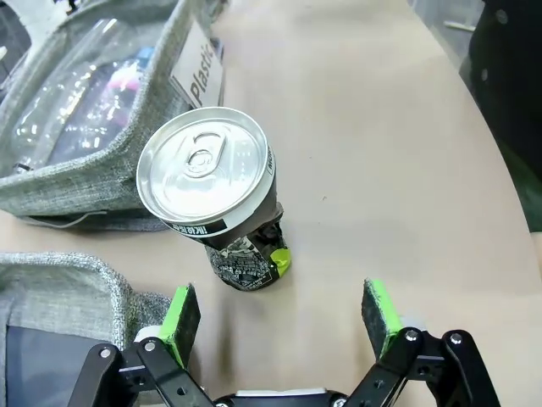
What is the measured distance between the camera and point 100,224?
24.9cm

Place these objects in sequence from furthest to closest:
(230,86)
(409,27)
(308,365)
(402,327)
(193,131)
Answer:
(409,27) → (230,86) → (308,365) → (193,131) → (402,327)

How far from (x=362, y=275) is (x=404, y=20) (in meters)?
0.409

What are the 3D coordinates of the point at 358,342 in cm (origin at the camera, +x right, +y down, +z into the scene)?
(6.0, 9.2, 19.3)

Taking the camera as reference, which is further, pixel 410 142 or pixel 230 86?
pixel 230 86

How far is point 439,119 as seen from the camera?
282 mm

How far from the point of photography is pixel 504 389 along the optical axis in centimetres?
15.7

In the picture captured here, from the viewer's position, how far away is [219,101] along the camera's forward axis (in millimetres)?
312

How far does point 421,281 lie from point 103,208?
0.244 metres

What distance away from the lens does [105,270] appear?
142mm

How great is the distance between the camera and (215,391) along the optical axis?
184 millimetres

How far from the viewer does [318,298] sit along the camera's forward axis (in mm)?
211

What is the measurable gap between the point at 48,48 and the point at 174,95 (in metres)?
0.259

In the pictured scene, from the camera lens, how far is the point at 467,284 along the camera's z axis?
0.202 m

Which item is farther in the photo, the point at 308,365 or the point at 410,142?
the point at 410,142

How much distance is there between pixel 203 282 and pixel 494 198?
267 mm

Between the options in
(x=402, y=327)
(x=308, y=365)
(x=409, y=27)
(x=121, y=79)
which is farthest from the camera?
(x=409, y=27)

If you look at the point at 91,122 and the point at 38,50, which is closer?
the point at 91,122

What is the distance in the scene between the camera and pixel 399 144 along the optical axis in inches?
10.60

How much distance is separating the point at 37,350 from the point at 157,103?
0.764 feet

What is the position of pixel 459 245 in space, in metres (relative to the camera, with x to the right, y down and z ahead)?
(0.153, 0.029, 0.217)

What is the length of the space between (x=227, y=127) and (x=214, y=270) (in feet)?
0.390

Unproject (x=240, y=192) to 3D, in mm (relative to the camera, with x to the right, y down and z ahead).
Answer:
(-11, -6, 108)
